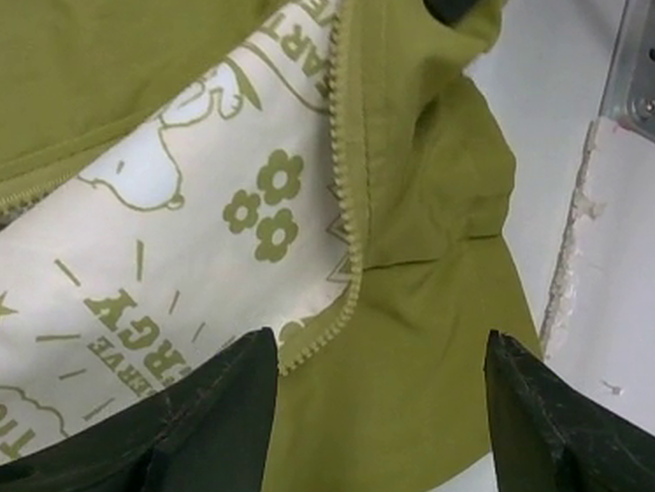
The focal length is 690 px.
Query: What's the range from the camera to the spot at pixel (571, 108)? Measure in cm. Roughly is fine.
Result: 32
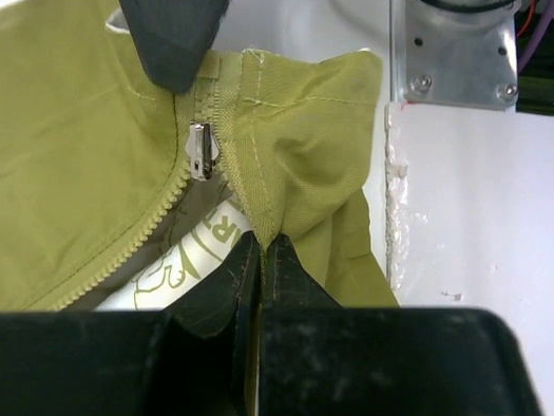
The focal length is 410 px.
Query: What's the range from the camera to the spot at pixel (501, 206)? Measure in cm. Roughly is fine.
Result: 26
